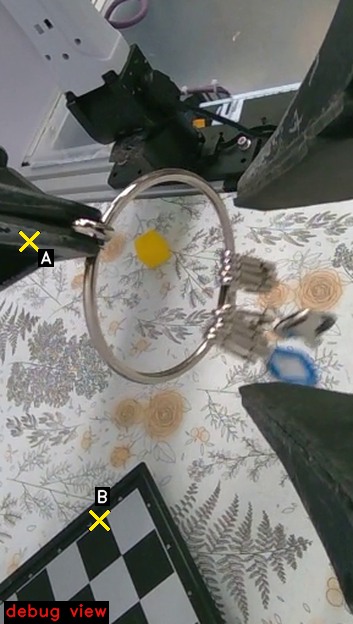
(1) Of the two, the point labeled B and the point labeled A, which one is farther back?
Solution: The point labeled B
